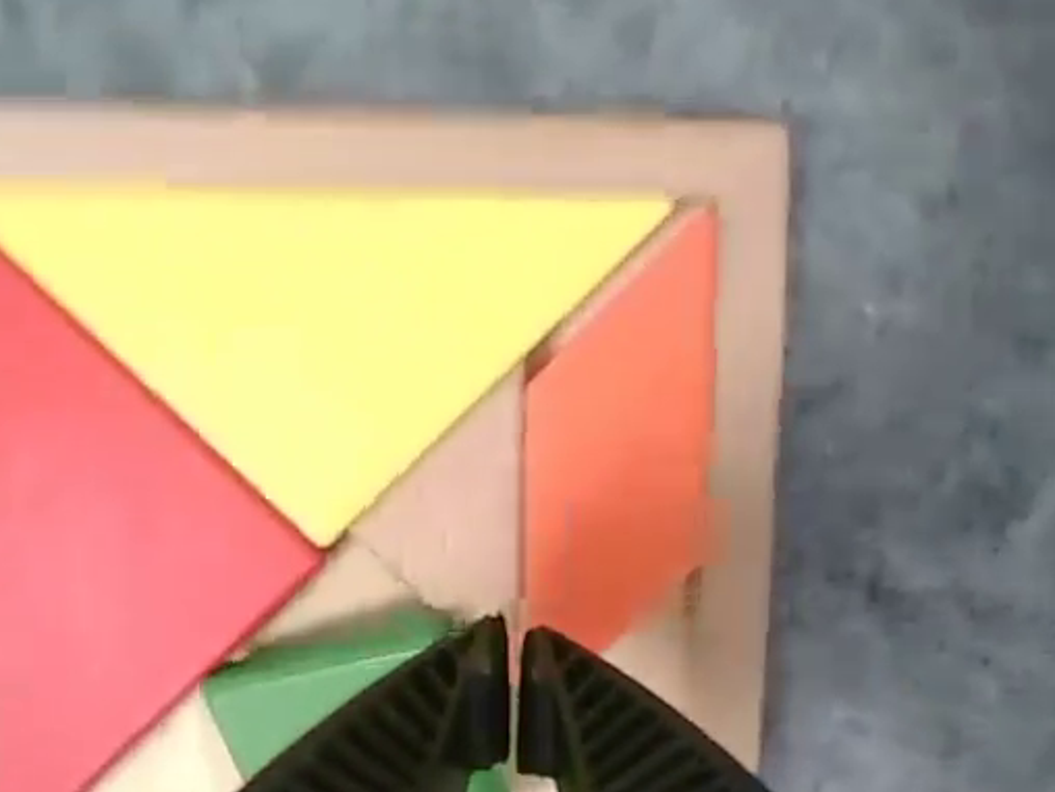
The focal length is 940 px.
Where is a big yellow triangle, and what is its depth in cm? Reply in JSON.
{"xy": [318, 331], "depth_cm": 13.1}
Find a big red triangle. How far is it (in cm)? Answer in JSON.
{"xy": [129, 560], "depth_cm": 13.5}
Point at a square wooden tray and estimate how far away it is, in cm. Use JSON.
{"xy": [700, 653], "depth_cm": 14.0}
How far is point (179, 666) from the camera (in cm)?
13.8
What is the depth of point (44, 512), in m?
0.134
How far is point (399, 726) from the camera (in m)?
0.103
